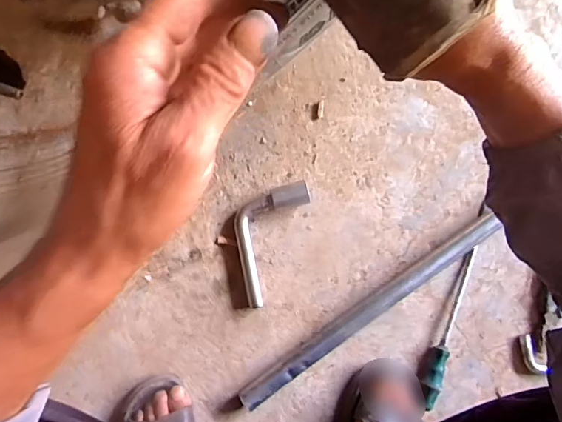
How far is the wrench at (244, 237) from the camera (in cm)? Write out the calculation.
Opposite edges: (305, 181), (248, 306)
Actual span parallel to the image plane ≈ 20.0 cm
Apparent span = √((305 − 248)² + (306 − 181)²) = 137 px
Focal length ≈ 450 px
Depth = focal length × actual span ÷ apparent span = 450 × 20.0 ÷ 137 = 65.7 cm
